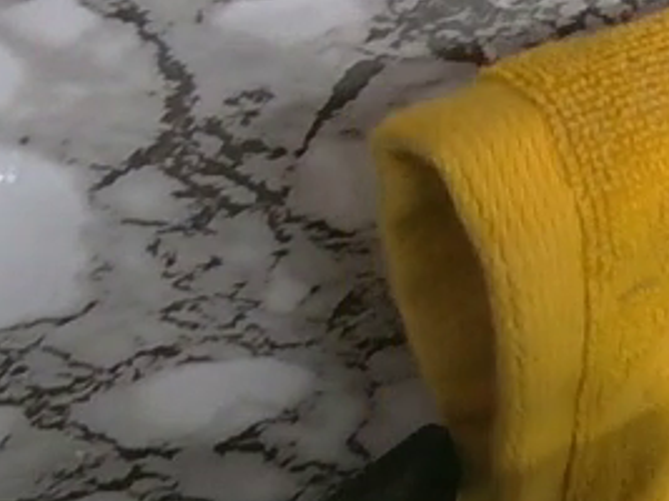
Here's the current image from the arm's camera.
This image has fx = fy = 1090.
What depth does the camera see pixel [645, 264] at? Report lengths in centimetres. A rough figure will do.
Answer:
14
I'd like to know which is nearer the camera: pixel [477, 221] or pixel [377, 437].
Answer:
pixel [477, 221]
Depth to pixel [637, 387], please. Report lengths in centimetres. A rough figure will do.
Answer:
14
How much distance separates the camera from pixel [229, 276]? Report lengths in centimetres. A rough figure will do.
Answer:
14
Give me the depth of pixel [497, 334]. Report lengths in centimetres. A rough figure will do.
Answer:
13
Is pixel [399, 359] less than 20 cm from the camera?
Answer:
yes
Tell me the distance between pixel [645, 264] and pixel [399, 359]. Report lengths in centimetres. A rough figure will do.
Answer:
4
